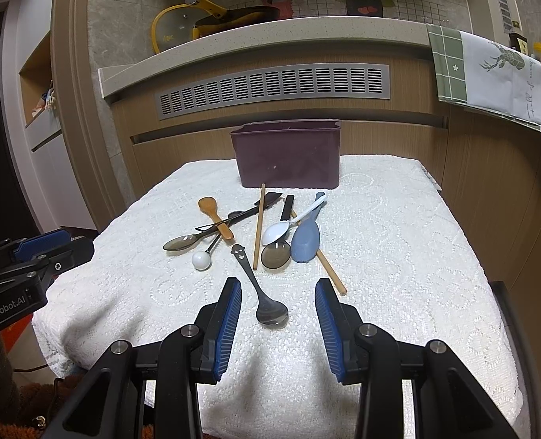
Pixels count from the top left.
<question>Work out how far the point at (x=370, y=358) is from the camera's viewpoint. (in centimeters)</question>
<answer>About 6.2 cm.</answer>
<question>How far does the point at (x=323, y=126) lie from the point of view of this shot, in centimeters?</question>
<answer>That's 40.7 cm.</answer>
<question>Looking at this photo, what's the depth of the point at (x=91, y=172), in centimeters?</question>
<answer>Looks like 58.5 cm.</answer>
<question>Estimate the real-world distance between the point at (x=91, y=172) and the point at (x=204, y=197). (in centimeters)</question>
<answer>48.0 cm or so.</answer>
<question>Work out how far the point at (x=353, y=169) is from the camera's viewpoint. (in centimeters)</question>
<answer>It's about 45.6 cm away.</answer>
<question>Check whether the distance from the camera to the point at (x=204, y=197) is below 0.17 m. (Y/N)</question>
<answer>N</answer>
